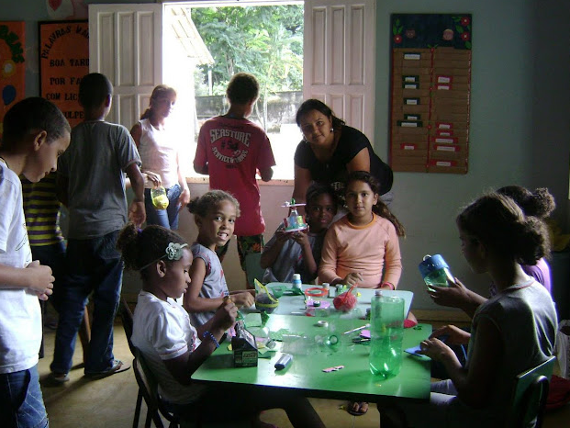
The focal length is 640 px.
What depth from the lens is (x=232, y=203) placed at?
3.11 metres

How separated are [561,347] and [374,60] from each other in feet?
8.50

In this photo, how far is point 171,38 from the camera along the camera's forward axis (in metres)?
5.98

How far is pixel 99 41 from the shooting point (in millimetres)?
5552

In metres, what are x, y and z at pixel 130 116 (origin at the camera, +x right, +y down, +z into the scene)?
(-1.34, -0.85, 5.60)

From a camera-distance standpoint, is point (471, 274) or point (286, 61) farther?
point (286, 61)

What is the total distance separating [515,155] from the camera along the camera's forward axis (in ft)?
16.7

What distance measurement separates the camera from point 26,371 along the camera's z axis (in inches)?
70.3

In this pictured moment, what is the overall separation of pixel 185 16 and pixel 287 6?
1.27 m

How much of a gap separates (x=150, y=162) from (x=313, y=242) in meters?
1.83

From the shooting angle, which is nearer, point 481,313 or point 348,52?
point 481,313

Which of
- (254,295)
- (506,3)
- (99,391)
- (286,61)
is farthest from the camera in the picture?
(286,61)

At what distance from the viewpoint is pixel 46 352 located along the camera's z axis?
171 inches

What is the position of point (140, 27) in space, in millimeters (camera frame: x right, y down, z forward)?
(-1228, -1592, 5497)

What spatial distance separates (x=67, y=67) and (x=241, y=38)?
2083mm

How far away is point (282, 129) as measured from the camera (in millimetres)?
6670

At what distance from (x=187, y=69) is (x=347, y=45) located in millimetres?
1986

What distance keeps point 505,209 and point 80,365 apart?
304 cm

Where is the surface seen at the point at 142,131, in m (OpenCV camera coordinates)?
(-1.10, -0.64, 4.99)

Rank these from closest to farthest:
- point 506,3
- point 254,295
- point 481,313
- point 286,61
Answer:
1. point 481,313
2. point 254,295
3. point 506,3
4. point 286,61

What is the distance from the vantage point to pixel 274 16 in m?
6.86

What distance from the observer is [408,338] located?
94.1 inches

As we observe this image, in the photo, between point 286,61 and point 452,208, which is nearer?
point 452,208
